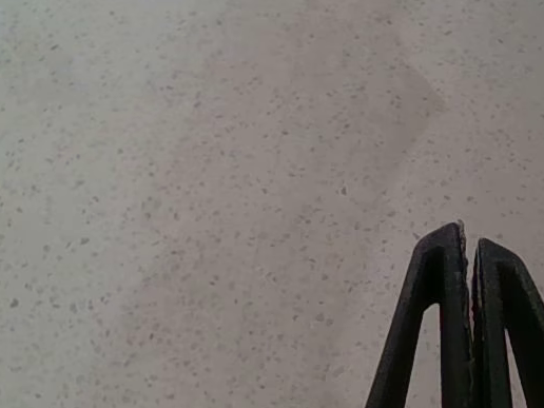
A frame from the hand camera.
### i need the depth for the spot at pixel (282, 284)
33cm

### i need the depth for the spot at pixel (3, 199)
38cm

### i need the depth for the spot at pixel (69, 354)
32cm

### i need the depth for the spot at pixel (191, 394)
30cm

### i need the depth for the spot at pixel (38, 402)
31cm

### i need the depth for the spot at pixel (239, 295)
33cm

